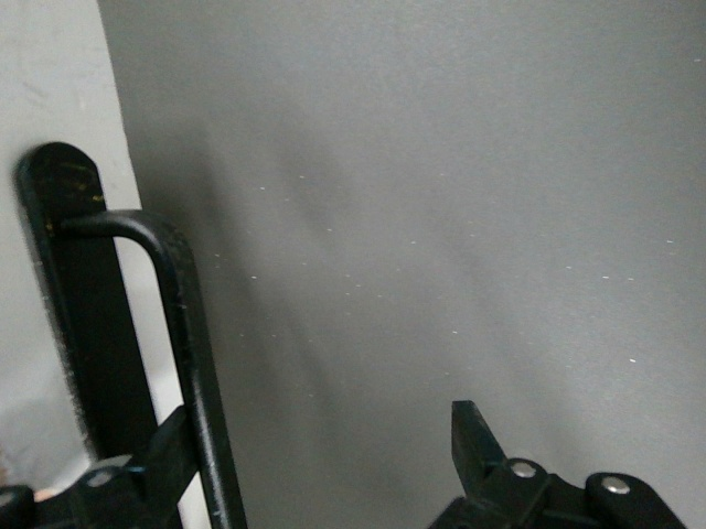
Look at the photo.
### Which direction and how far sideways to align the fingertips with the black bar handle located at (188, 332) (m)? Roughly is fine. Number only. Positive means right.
-0.04

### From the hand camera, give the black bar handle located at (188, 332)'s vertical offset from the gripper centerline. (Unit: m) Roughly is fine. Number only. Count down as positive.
-0.05

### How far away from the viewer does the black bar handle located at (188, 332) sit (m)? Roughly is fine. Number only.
0.13

